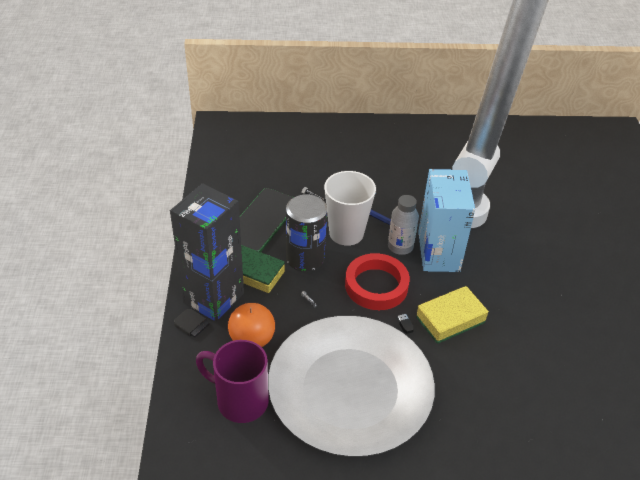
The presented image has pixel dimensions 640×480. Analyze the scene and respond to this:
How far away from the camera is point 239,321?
43.80 inches

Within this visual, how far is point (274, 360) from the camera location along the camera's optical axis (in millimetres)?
1111

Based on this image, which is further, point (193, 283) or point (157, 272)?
point (157, 272)

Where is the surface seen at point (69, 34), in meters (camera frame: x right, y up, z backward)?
(-1.142, 0.937, -3.426)

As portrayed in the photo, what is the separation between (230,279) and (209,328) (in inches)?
3.35

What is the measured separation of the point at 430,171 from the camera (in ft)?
4.062

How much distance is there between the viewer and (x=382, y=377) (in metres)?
1.118

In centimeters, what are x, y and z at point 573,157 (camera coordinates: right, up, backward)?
(51.1, 16.6, -151.4)

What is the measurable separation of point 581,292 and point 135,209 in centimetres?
174.9

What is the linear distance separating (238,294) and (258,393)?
22.9 centimetres

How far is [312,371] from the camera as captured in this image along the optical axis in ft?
3.679

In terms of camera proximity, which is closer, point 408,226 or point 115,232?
point 408,226

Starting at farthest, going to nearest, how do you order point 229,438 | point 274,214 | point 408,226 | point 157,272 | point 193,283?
point 157,272, point 274,214, point 408,226, point 193,283, point 229,438

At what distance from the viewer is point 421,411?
1.062 meters

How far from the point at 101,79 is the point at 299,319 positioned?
7.605ft

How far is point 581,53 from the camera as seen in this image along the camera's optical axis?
1.508 metres

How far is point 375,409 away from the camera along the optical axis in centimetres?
107.8
